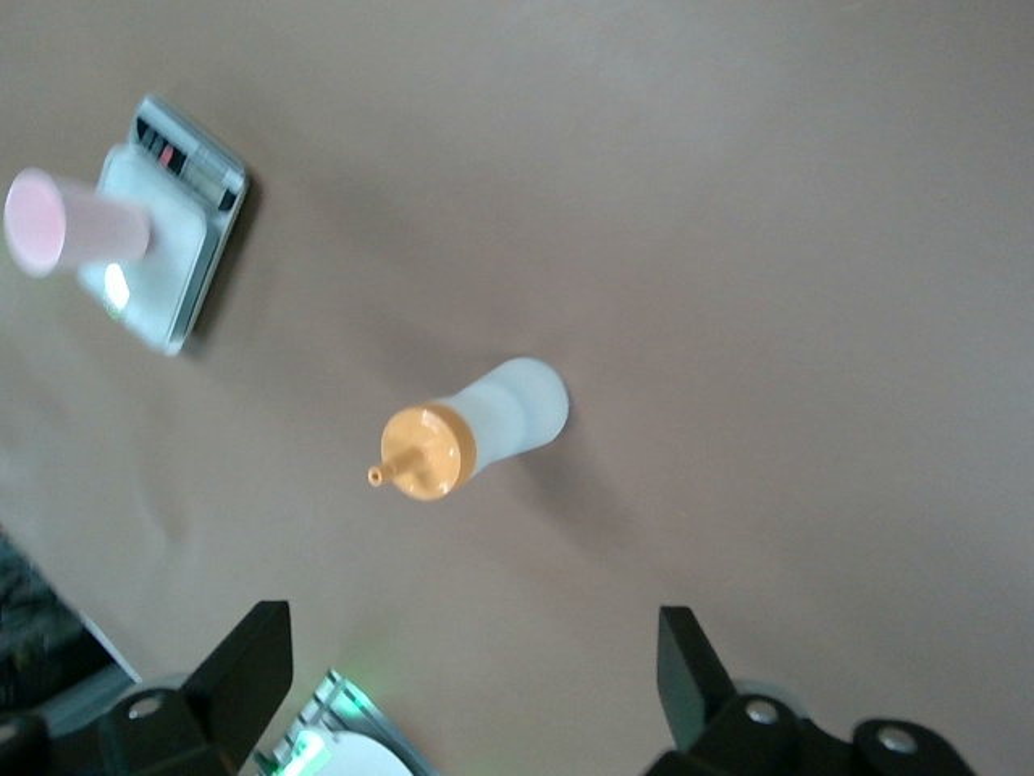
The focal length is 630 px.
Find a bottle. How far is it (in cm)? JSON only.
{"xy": [511, 411], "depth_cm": 40.5}
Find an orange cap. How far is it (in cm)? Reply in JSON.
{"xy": [428, 451], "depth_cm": 34.4}
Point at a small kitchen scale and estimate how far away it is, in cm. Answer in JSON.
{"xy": [173, 170], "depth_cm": 57.3}
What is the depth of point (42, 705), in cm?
129.6
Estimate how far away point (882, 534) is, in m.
0.41
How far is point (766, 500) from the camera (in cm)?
43.3
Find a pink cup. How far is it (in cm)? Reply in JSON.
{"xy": [58, 225], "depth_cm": 49.7}
